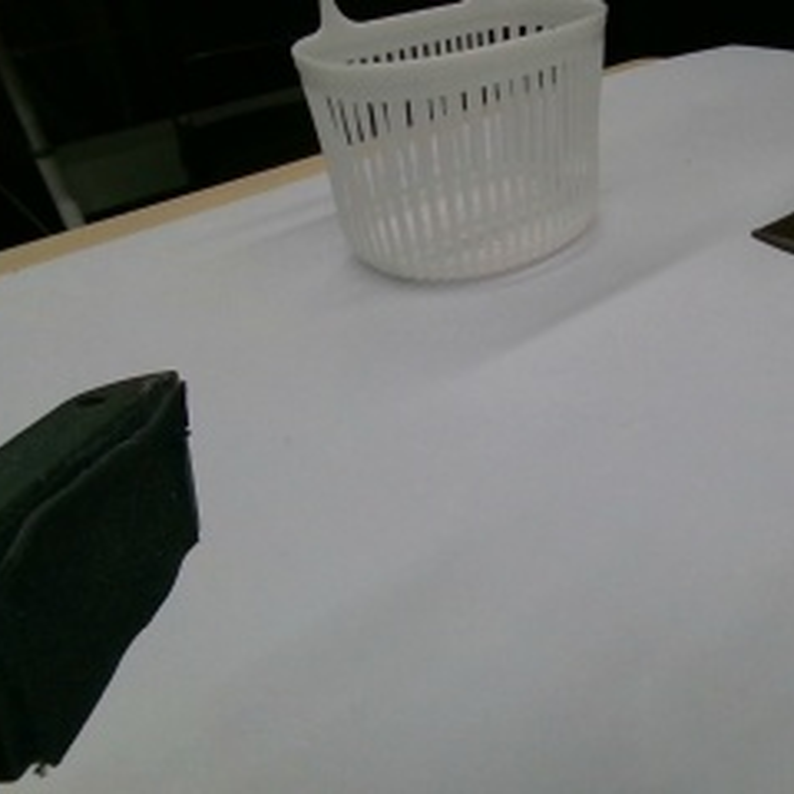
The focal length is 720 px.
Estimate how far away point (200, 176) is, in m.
1.21
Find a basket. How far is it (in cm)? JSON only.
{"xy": [451, 90], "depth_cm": 27.1}
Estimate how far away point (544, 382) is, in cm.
25.7
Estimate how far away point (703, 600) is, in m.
0.18
